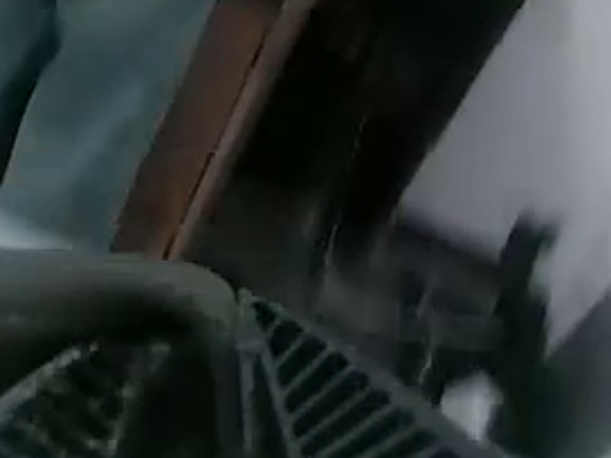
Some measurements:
**Question:** Between the spot at (331, 120) and the spot at (122, 131), which is nearer the lens?
**Answer:** the spot at (122, 131)

**Question:** Between the spot at (567, 391) and the spot at (508, 108), which is nearer the lens?
**Answer:** the spot at (567, 391)

**Question:** Between the spot at (576, 97) and the spot at (609, 351), which is nearer the lens?
**Answer:** the spot at (609, 351)

**Question:** Tell me the distance from the camera to the spot at (493, 16). Roughly is fine.
**Answer:** approximately 155cm

